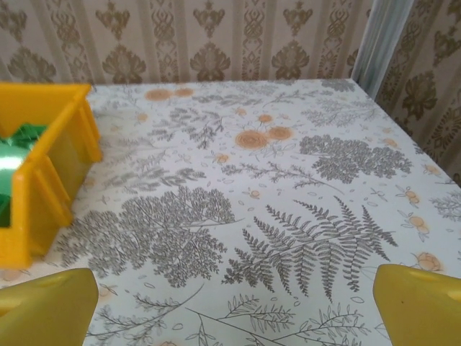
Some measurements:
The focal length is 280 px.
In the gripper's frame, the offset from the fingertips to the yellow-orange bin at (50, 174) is 14.3 cm left, 2.2 cm down and 13.0 cm forward.
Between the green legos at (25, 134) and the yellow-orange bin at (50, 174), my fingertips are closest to the yellow-orange bin.
